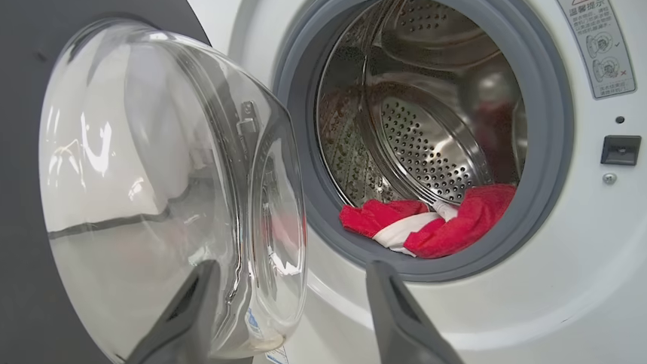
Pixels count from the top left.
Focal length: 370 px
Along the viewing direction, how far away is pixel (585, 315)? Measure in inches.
Around 12.7in.
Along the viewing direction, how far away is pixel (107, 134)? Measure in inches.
Around 7.2in.
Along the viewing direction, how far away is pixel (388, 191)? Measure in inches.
Around 31.5in.
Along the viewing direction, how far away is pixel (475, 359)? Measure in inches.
Around 15.8in.
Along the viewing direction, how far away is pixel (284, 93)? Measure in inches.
Around 18.8in.
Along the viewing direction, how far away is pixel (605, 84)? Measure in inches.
Around 11.5in.
